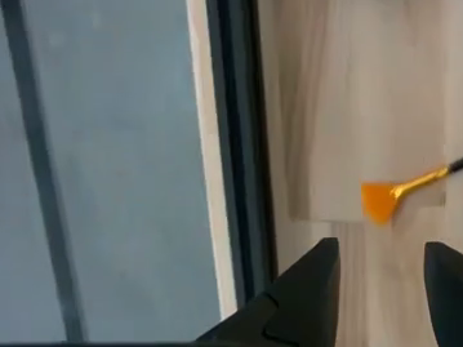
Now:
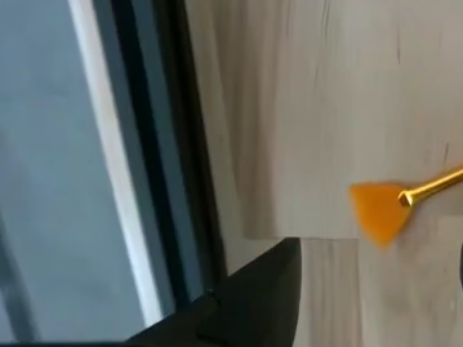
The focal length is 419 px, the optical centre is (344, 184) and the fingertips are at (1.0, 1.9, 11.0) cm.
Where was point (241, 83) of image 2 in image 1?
[294, 112]
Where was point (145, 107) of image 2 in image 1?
[235, 127]
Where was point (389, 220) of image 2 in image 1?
[385, 208]
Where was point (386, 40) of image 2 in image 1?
[384, 89]
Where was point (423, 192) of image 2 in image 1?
[407, 189]
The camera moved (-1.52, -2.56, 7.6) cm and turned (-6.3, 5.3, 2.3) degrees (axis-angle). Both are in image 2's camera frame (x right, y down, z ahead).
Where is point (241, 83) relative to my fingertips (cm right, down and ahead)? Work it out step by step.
Same point in image 1: (294, 112)
Lens distortion: small, but the parallax is too slight for a reliable depth
Depth by eye ≈ 14.4 cm
Right of the camera = (x − centre x) × depth / focal length = (241 − 344) × 14.4 / 419 = -3.5 cm
Down from the camera = (y − centre y) × depth / focal length = (83 − 184) × 14.4 / 419 = -3.5 cm
Offset = (right, down, depth) − fingertips = (-3.5, -3.5, 14.4) − (1.0, 1.9, 11.0) = (-4.5, -5.4, 3.4) cm
Between the fingers? no
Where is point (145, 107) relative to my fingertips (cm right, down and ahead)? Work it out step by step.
Same point in image 1: (235, 127)
Lens distortion: small
With the camera's turn undone = (235, 127) rotated by (6.3, -5.3, -2.3) degrees = (186, 82)
Parallax in x = 186 − 145 = 41 px
Pixels from centre = 186 − 344 = -158 px
Depth = (focal length × move right − pixels from centre × move ahead) / parallax = (419 × (-1.52) − (-158) × 7.6) / 41 = (-636.88 − (-1200.8)) / 41 = 563.92 / 41 = 13.8 cm
Right of the camera = (x − centre x) × depth / focal length = (145 − 344) × 13.8 / 419 = -6.6 cm
Down from the camera = (y − centre y) × depth / focal length = (107 − 184) × 13.8 / 419 = -2.5 cm
Offset = (right, down, depth) − fingertips = (-6.6, -2.5, 13.8) − (1.0, 1.9, 11.0) = (-7.6, -4.4, 2.8) cm
Between the fingers? no
